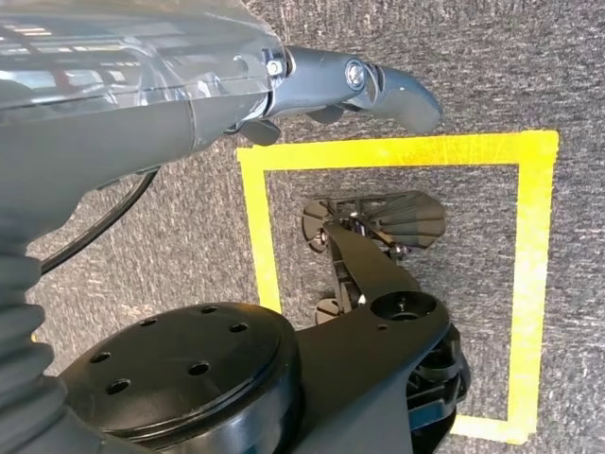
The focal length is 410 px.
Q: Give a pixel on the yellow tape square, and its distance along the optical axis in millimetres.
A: (535,284), 638 millimeters
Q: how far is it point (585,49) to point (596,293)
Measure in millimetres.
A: Straight line: 357 millimeters.
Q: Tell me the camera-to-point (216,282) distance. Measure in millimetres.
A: About 807 millimeters.
